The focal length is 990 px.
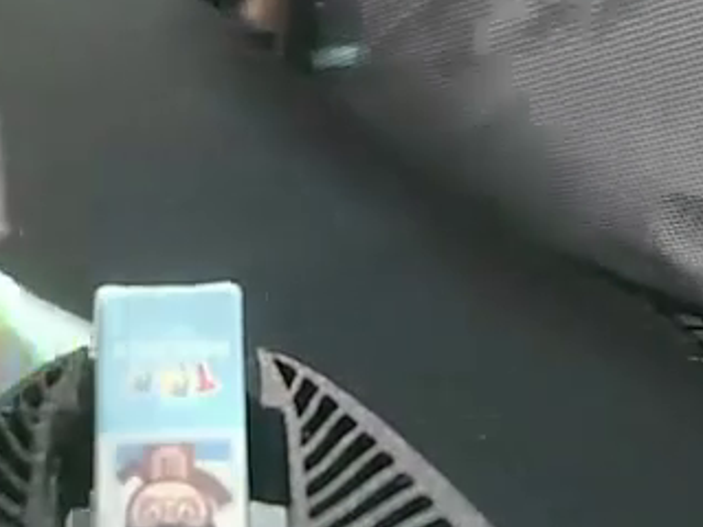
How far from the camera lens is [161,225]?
0.408m

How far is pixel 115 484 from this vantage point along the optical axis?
118 mm

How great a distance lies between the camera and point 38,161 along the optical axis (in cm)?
41.7

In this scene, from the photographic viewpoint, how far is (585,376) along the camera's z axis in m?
0.414

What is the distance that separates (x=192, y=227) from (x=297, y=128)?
0.380 ft

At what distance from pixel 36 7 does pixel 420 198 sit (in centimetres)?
23.4

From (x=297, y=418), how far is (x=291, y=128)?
397 mm

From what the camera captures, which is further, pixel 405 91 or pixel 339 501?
pixel 405 91

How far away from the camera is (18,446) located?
0.354 feet

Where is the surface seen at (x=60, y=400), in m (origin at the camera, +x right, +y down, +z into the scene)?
(-0.036, 0.017, 0.119)

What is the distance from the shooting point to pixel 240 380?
122mm

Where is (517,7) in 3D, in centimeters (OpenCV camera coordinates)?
(8.9, -13.9, 54.6)

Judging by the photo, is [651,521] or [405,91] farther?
[405,91]

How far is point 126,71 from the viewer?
0.503 meters

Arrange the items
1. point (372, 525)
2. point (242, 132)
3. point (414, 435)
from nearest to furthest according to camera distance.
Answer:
point (372, 525)
point (414, 435)
point (242, 132)

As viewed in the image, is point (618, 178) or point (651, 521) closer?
point (651, 521)

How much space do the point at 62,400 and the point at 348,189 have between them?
360 mm

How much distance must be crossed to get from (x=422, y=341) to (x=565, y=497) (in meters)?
0.082

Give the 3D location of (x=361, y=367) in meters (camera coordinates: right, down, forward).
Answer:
(0.004, 0.039, 0.374)

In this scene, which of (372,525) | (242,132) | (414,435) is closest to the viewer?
(372,525)

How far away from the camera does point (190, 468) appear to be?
120 mm

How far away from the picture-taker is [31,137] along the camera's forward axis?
1.408 ft
